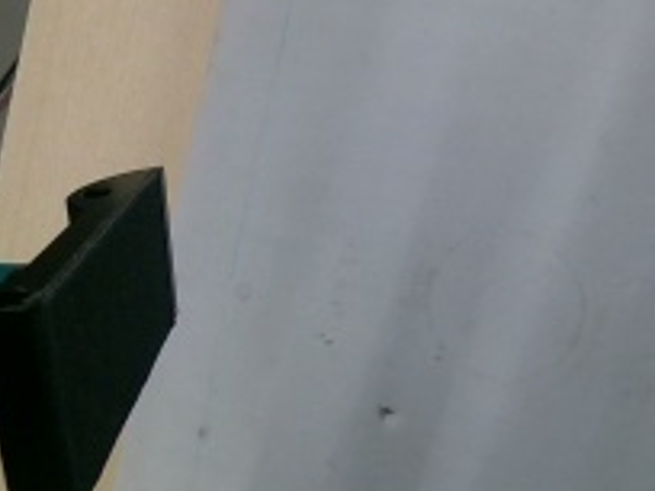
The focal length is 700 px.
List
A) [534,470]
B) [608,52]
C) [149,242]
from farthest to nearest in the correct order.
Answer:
1. [534,470]
2. [608,52]
3. [149,242]

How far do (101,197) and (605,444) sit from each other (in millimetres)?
187

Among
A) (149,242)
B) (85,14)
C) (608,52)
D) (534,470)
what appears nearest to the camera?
(149,242)

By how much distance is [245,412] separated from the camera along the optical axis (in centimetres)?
25.5

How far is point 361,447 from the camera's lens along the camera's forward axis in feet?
0.802

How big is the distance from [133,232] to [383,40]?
0.509ft

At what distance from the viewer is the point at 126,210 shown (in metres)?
0.091

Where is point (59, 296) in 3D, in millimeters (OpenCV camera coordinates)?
(-28, 5, 74)

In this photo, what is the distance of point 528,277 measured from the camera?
222 millimetres

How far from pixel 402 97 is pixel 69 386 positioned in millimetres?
172

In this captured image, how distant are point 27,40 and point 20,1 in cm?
79.0

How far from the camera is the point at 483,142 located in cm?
22.1

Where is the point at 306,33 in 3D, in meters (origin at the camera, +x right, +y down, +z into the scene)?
(-0.007, -0.072, 0.233)

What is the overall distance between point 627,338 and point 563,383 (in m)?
0.025

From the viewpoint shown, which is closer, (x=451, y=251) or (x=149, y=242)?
(x=149, y=242)

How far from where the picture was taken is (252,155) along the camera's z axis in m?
0.244

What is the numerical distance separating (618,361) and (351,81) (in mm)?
124

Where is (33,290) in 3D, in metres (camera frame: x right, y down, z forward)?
(-0.030, 0.004, 0.073)

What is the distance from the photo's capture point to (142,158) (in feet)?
0.900

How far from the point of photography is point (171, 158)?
271 mm

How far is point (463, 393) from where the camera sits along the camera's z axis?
0.762ft

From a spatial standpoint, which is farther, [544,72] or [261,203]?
[261,203]

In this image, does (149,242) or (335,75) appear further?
(335,75)
